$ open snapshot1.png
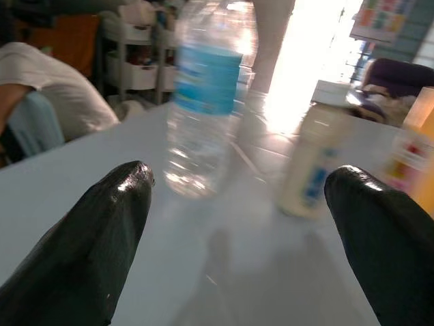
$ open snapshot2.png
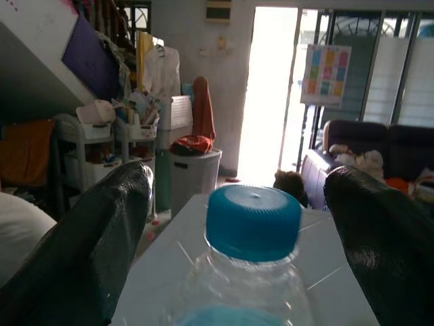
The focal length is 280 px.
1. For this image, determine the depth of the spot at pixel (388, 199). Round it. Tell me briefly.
Estimated at 7 cm.
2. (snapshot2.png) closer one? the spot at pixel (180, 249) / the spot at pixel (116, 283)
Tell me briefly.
Going with the spot at pixel (116, 283).
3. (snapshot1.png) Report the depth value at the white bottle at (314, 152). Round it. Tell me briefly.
Somewhere near 23 cm.
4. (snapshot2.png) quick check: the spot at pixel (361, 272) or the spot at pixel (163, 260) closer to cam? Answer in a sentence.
That would be the spot at pixel (361, 272).
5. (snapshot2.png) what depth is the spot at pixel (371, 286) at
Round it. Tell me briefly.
Roughly 7 cm from the viewpoint.
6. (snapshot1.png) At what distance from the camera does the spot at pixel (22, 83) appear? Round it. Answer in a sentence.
Its depth is about 78 cm.
